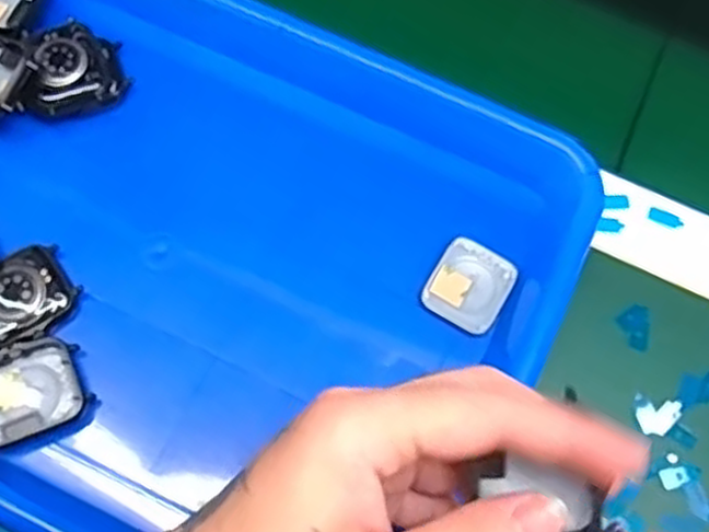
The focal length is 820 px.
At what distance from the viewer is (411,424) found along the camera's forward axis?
218 millimetres

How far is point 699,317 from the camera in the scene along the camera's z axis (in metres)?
0.38

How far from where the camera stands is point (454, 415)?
0.22m

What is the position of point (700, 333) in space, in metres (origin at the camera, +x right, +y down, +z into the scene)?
(0.154, 0.031, 0.374)

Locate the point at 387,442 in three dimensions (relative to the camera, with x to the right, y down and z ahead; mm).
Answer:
(8, 47, 216)

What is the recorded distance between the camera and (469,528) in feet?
0.70

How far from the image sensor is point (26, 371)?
0.33 meters

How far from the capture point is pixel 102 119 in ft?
1.24

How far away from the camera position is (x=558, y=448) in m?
0.22

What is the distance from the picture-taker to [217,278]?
1.168 ft

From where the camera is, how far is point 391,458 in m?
0.22

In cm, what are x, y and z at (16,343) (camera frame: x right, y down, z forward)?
(-14.0, 3.2, 32.8)
